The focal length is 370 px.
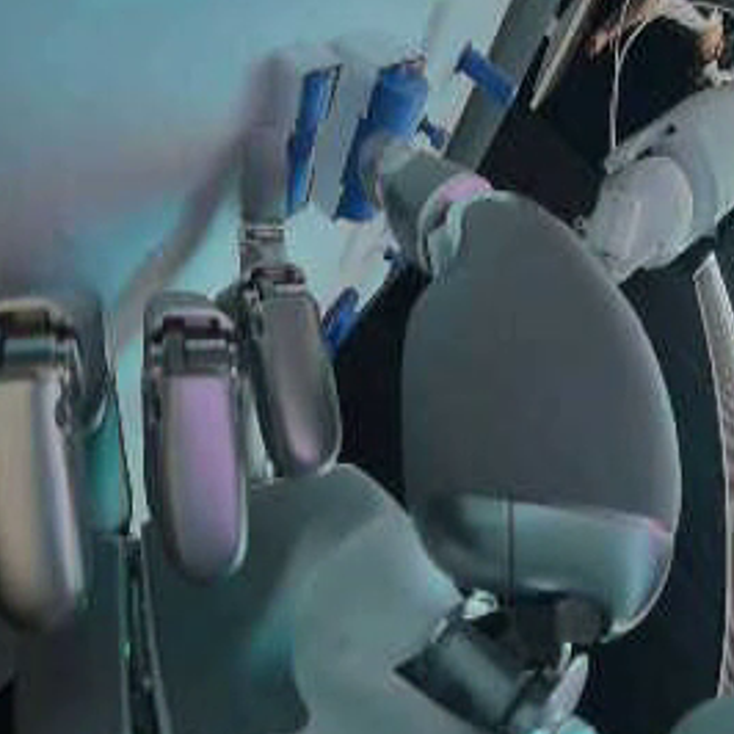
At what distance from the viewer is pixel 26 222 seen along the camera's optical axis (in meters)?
0.060

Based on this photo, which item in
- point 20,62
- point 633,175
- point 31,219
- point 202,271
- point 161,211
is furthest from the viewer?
point 633,175

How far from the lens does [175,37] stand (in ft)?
0.213

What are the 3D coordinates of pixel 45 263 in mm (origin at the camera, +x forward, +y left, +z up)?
(72, 83, 17)

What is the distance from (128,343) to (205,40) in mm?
92

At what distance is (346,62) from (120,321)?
0.109 m

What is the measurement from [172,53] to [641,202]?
37.5cm

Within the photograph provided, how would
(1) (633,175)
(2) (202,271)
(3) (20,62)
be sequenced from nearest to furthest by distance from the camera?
(3) (20,62) → (2) (202,271) → (1) (633,175)

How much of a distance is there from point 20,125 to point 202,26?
49 mm

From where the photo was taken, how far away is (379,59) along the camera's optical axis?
4.53 inches

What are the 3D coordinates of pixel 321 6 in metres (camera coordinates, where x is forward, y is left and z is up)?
(0.096, 0.014, 0.094)

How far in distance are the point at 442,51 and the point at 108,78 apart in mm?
200

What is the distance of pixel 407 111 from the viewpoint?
12.7 centimetres

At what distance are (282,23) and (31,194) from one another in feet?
0.267

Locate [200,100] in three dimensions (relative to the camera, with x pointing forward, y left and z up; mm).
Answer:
(83, 46, 57)

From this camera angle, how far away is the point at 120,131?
0.226ft

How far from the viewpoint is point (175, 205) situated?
101 millimetres

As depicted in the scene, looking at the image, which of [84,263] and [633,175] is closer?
[84,263]

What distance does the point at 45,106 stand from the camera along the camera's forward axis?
0.049 m

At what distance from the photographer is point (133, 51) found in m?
0.059

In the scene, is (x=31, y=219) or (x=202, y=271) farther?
(x=202, y=271)

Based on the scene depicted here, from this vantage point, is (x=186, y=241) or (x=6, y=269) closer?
(x=6, y=269)

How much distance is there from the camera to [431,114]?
0.768ft
